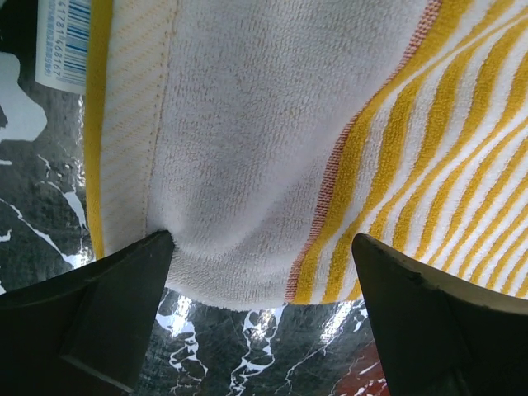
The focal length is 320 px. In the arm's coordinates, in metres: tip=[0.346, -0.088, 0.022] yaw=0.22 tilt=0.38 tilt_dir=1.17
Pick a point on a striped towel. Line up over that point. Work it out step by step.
Striped towel: pixel (266, 131)
Spot straight below the gripper: (261, 242)
Error right in the image ≈ 0.001 m
Error up in the image ≈ 0.055 m
Image right, in the arm's axes = (cos(yaw), sin(yaw)) = (cos(0.22), sin(0.22)) = (0.976, 0.218)
Image up, in the arm's axes = (-sin(yaw), cos(yaw)) = (-0.218, 0.976)
Move = error right × image right + error up × image up = 0.001 × (0.976, 0.218) + 0.055 × (-0.218, 0.976) = (-0.011, 0.054) m
Goal = tip + move = (0.346, -0.088) + (-0.011, 0.054) = (0.335, -0.034) m
Length of the move = √((-0.011)² + 0.054²) = 0.055 m
Lined up to begin with (within 0.02 m)? 0.055 ≥ 0.02, so no
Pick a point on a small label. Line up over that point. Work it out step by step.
Small label: pixel (63, 30)
Spot straight below the gripper: (261, 242)
Error right in the image ≈ -0.059 m
Error up in the image ≈ 0.087 m
Image right, in the arm's axes = (cos(yaw), sin(yaw)) = (cos(0.22), sin(0.22)) = (0.976, 0.218)
Image up, in the arm's axes = (-sin(yaw), cos(yaw)) = (-0.218, 0.976)
Move = error right × image right + error up × image up = -0.059 × (0.976, 0.218) + 0.087 × (-0.218, 0.976) = (-0.077, 0.072) m
Goal = tip + move = (0.346, -0.088) + (-0.077, 0.072) = (0.269, -0.016) m
Length of the move = √((-0.077)² + 0.072²) = 0.105 m
Lined up to begin with (within 0.02 m)? 0.105 ≥ 0.02, so no
